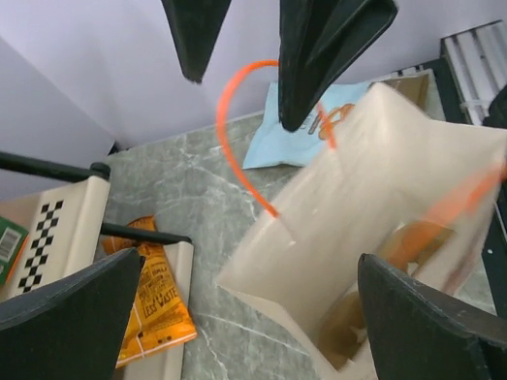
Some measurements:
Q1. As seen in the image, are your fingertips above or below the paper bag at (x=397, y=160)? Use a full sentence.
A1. The fingertips appear below the paper bag at (x=397, y=160) in the image.

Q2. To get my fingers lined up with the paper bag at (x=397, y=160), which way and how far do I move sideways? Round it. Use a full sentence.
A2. Centering the tool tip on the paper bag at (x=397, y=160) calls for a sideways translation of 5in to the right.

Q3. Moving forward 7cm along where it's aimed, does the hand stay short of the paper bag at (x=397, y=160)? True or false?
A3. True

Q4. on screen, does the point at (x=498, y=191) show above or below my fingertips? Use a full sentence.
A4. In the picture, the point at (x=498, y=191) is above the fingertips.

